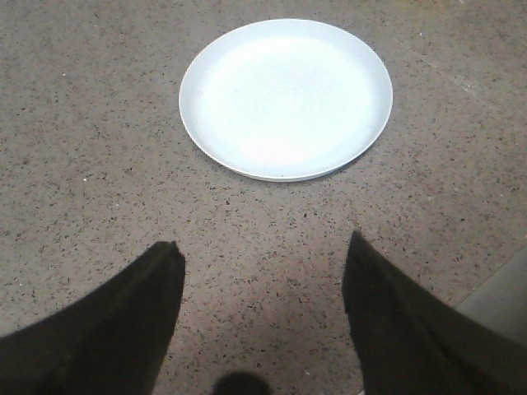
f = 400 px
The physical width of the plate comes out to 18 centimeters.
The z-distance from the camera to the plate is 37 centimeters.
